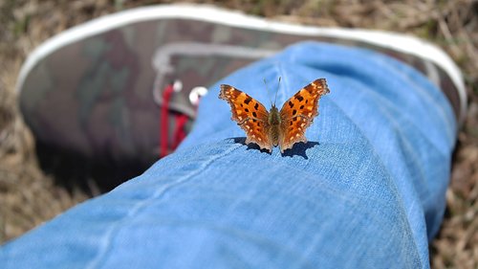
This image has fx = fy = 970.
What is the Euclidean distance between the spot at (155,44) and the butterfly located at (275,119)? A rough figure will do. 28cm
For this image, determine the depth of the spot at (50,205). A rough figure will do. 74cm
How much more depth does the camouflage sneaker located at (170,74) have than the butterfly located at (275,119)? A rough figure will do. 26cm
